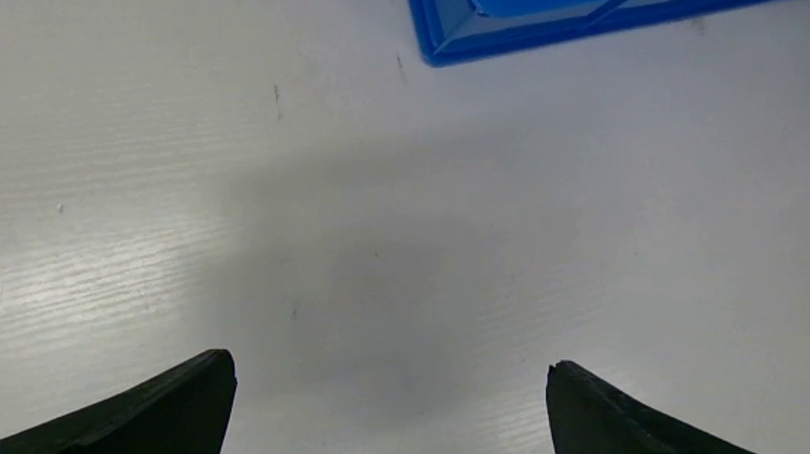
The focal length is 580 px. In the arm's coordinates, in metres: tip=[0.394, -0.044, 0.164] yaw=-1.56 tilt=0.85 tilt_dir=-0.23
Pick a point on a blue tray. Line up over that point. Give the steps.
Blue tray: pixel (484, 0)
Where the gripper would land: (321, 318)
Error right in the image ≈ 0.050 m
Error up in the image ≈ 0.124 m
Image right, in the arm's axes = (cos(yaw), sin(yaw)) = (cos(-1.56), sin(-1.56)) = (0.011, -1.000)
Image up, in the arm's axes = (-sin(yaw), cos(yaw)) = (1.000, 0.011)
Move = error right × image right + error up × image up = 0.050 × (0.011, -1.000) + 0.124 × (1.000, 0.011) = (0.125, -0.049) m
Target = tip + move = (0.394, -0.044) + (0.125, -0.049) = (0.519, -0.093) m
Length of the move = √(0.125² + (-0.049)²) = 0.134 m
Lined up before the move (within 0.02 m)? 0.134 ≥ 0.02, so no
